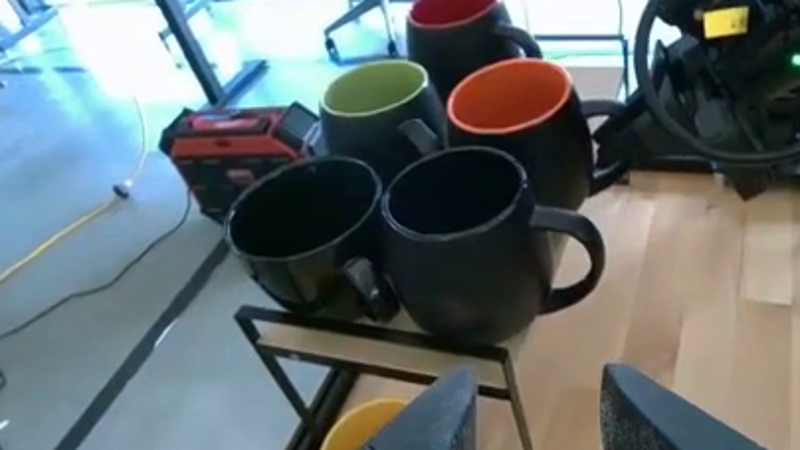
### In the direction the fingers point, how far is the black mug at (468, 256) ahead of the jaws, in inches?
9.3 in

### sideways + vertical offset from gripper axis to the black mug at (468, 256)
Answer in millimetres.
16 mm to the left; 54 mm down

